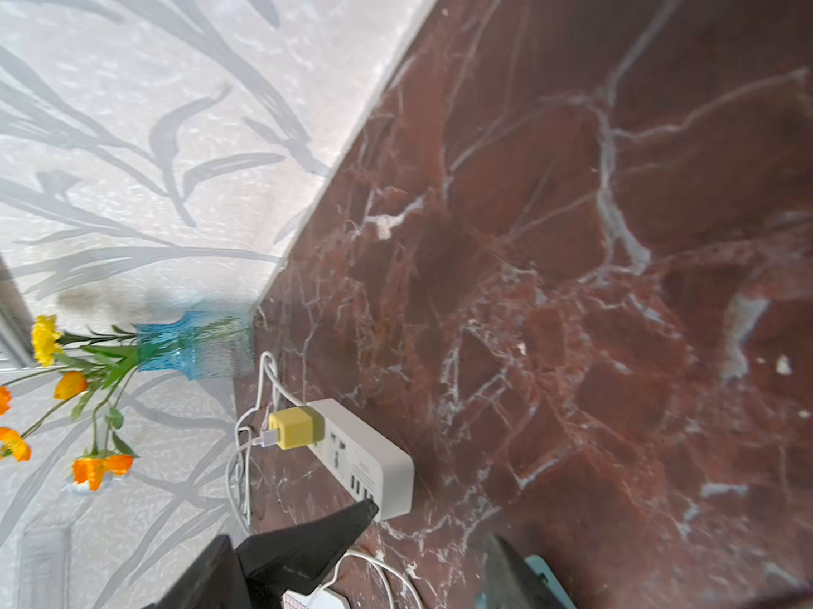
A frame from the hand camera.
Operator: how far forward along the tool axis is the yellow adapter relative to the finger tips
In millimetres, please. A rough figure will do. Leave out the unit.
Robot: 233
Operator: Distance from the jaw tips to the power strip along the approach axis in millimetres? A rough figure will do. Leave out the unit.
Robot: 175
Operator: In this picture, the yellow adapter is left of the gripper or right?
Robot: left
Operator: How much left-right adjustment before the fingers are lined up with the power strip in millimetres? A rough figure will do. Leave out the unit. Use signs: + is right.
Robot: 10
